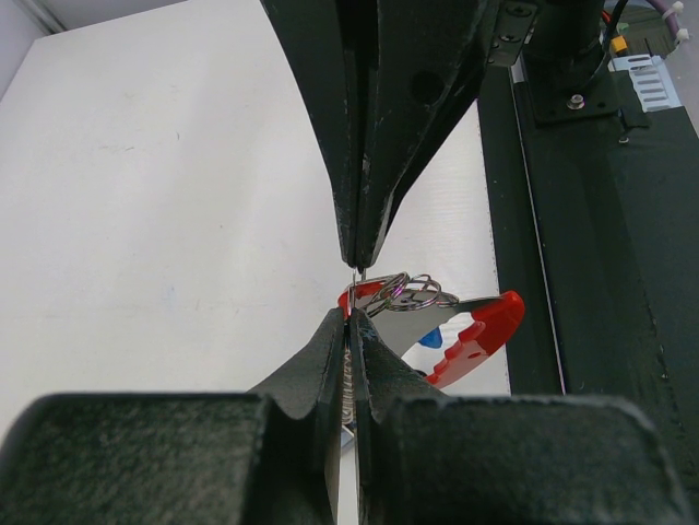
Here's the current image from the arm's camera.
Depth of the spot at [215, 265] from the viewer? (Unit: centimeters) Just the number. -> 41.0
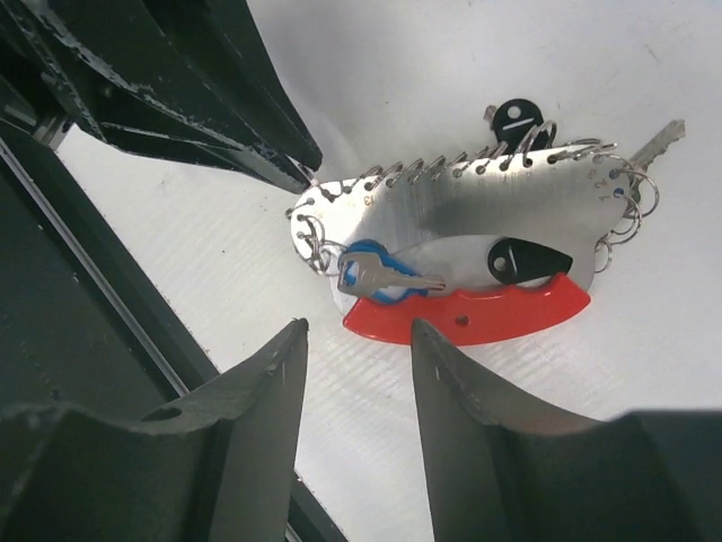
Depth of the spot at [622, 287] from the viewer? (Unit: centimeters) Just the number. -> 20.5
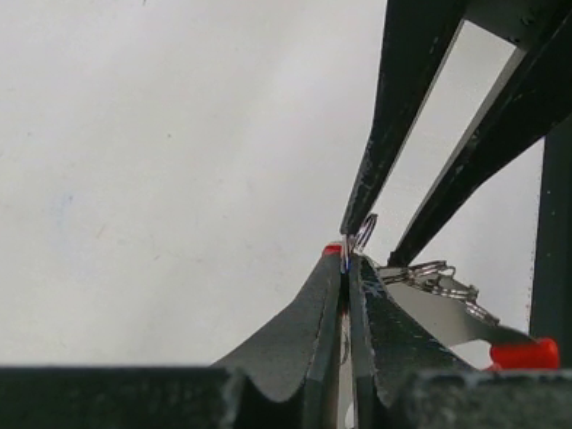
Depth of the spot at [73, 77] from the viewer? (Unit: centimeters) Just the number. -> 45.4
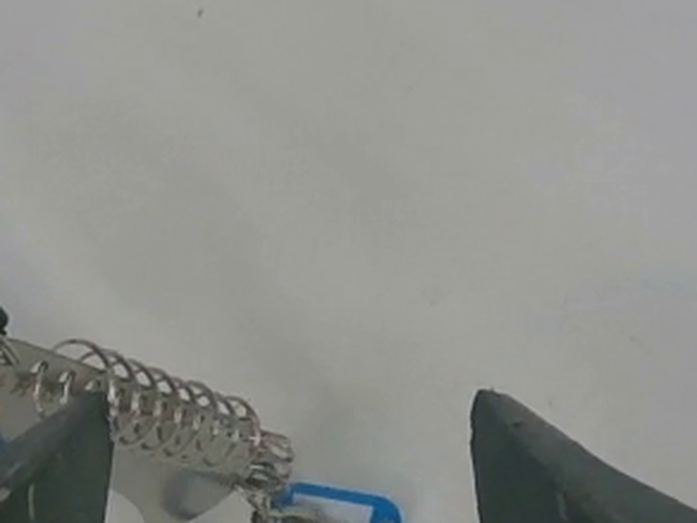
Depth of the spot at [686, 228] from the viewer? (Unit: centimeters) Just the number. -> 39.3
